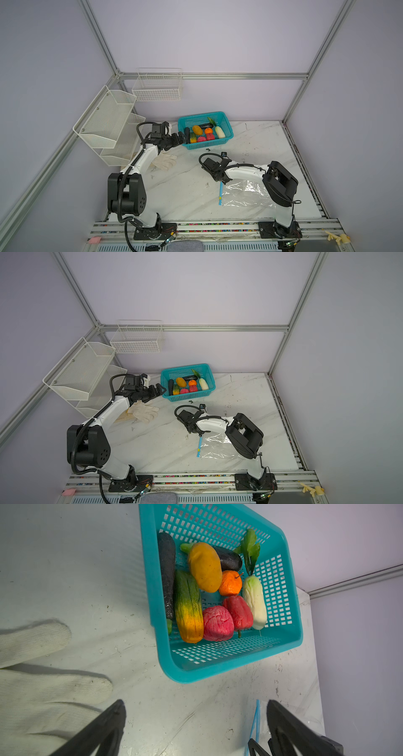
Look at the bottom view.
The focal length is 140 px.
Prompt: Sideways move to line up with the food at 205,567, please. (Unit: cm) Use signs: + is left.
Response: -1.6

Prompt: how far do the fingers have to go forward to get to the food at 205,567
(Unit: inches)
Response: 8.2

